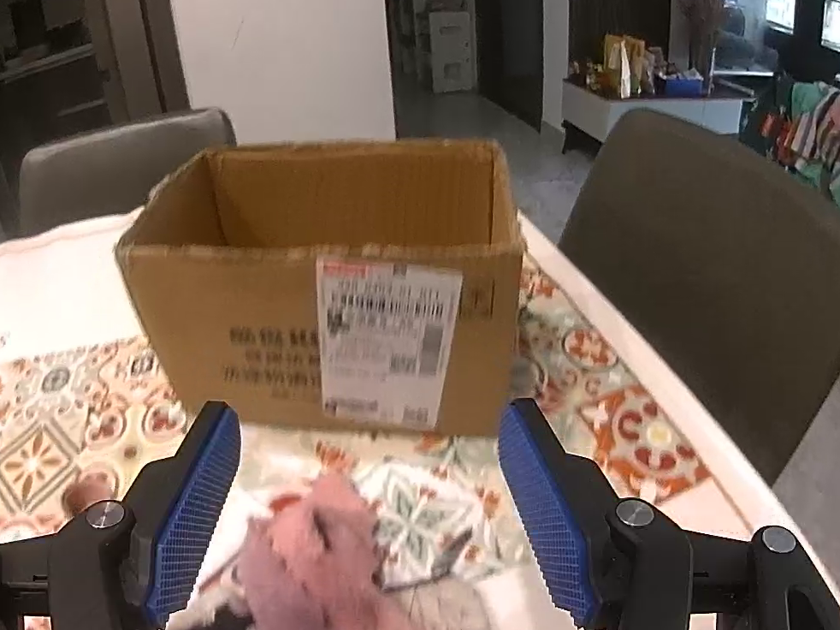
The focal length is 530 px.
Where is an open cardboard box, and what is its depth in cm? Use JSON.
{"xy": [324, 281], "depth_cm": 26.7}
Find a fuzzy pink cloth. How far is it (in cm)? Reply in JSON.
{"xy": [334, 607], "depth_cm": 21.2}
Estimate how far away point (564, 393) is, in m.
0.355
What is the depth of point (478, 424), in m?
0.321
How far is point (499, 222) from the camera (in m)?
0.319
